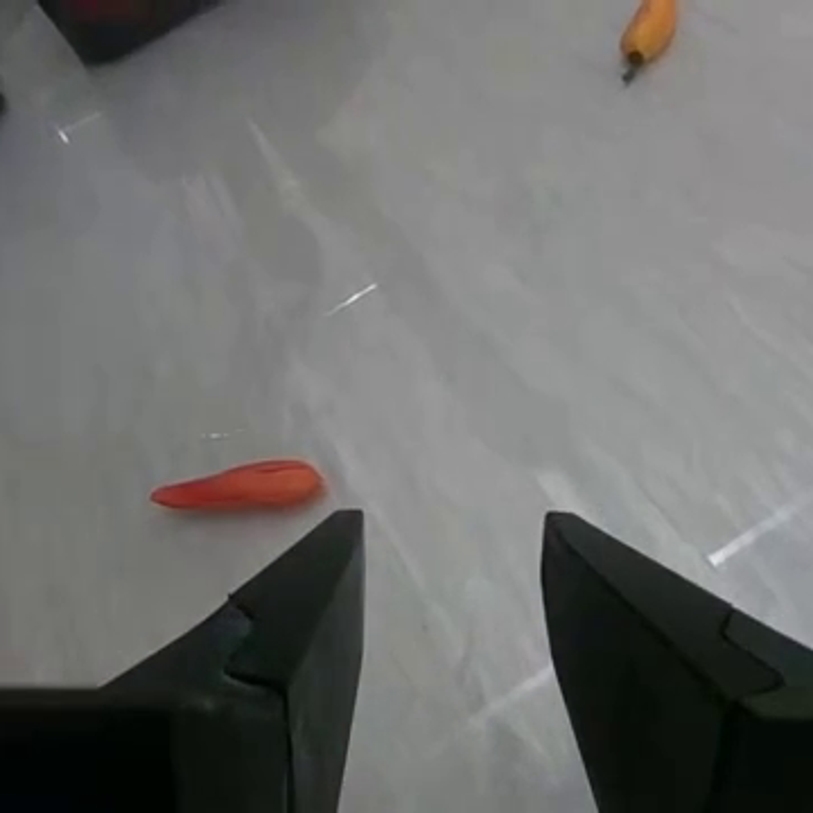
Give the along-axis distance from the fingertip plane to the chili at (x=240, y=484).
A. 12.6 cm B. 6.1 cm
A
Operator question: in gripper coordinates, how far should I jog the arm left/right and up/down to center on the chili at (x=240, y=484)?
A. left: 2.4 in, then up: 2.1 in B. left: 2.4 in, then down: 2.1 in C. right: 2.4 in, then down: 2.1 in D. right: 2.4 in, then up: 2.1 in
B
